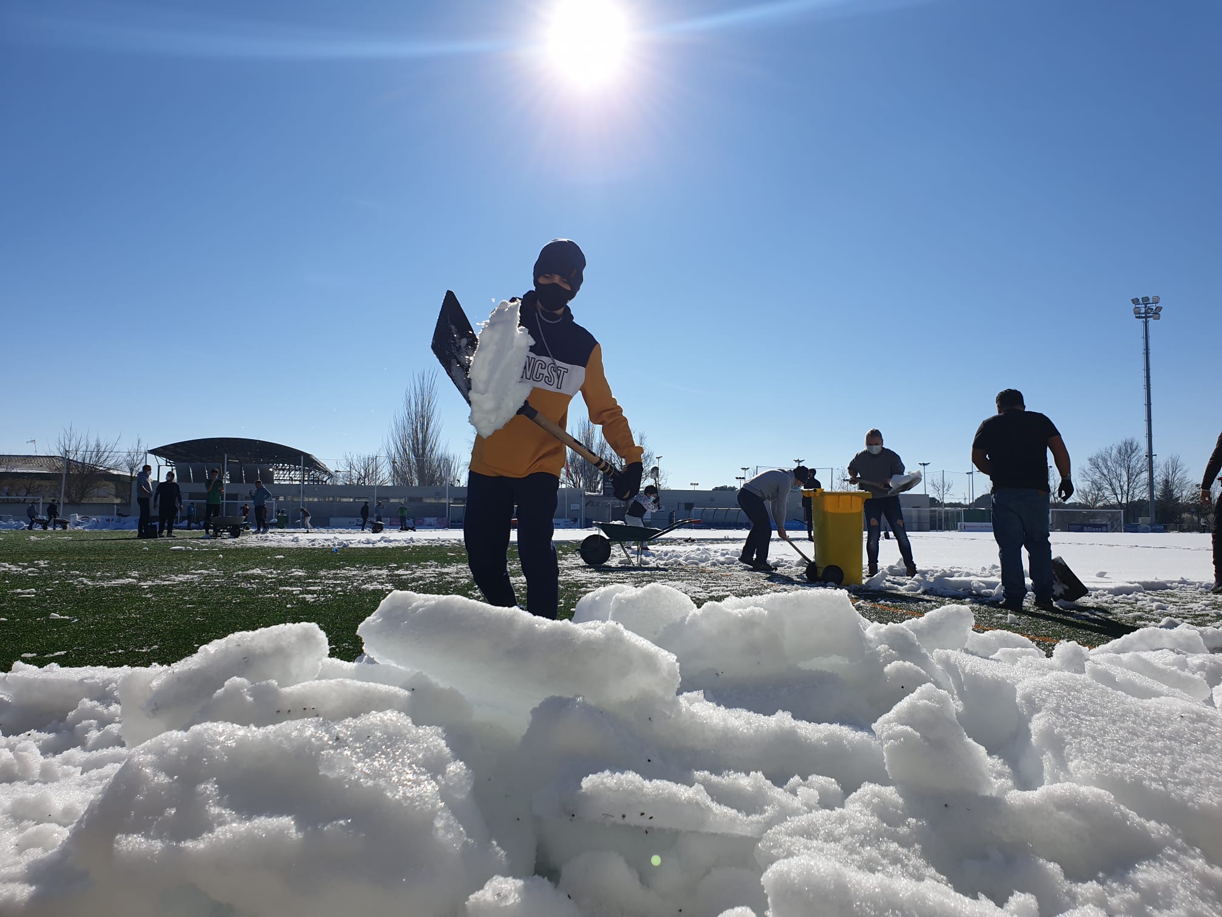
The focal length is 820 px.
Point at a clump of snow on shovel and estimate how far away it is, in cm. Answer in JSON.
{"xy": [499, 369], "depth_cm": 378.3}
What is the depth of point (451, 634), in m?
2.03
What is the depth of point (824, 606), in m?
2.41
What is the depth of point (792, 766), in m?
1.97
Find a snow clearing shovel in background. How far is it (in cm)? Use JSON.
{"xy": [457, 368], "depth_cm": 424.0}
